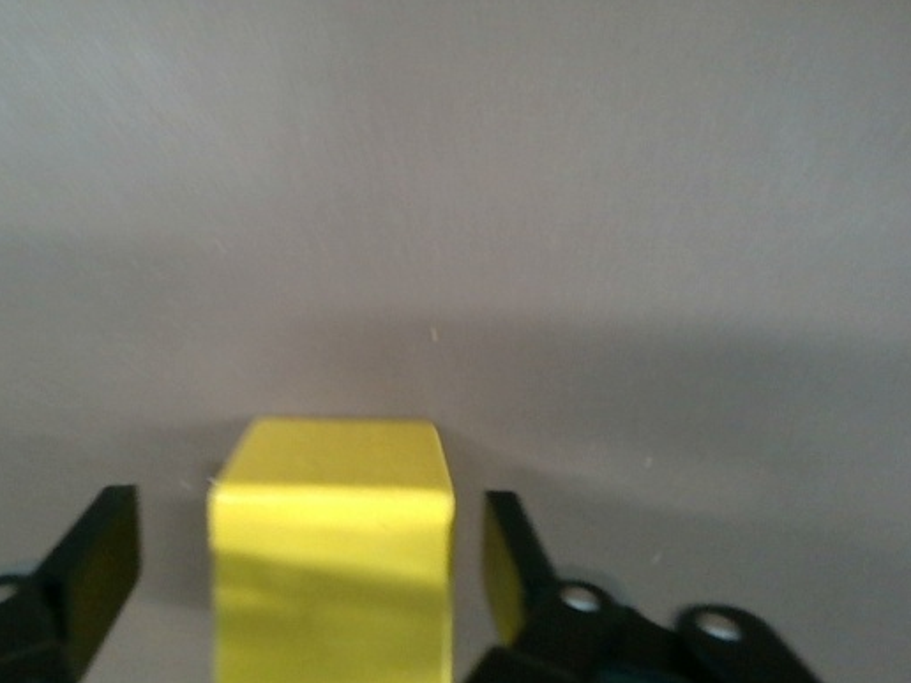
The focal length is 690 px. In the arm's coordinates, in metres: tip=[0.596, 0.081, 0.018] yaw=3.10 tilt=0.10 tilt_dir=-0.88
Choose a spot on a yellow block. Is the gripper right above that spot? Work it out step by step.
Yellow block: at (331, 549)
Going straight down, the gripper lands at: (316, 516)
Error right in the picture ≈ 0.007 m
Error up in the picture ≈ 0.004 m
Picture right, in the arm's axes = (cos(yaw), sin(yaw)) = (cos(3.10), sin(3.10)) = (-0.999, 0.042)
Picture up, in the arm's axes = (-sin(yaw), cos(yaw)) = (-0.042, -0.999)
Move = error right * picture right + error up * picture up = 0.007 * (-0.999, 0.042) + 0.004 * (-0.042, -0.999) = (-0.007, -0.004) m
New position = tip + move = (0.596, 0.081) + (-0.007, -0.004) = (0.589, 0.077) m
Length of the move = sqrt((-0.007)^2 + (-0.004)^2) = 0.008 m
Lined up (within 0.02 m)? 0.008 < 0.02, so yes
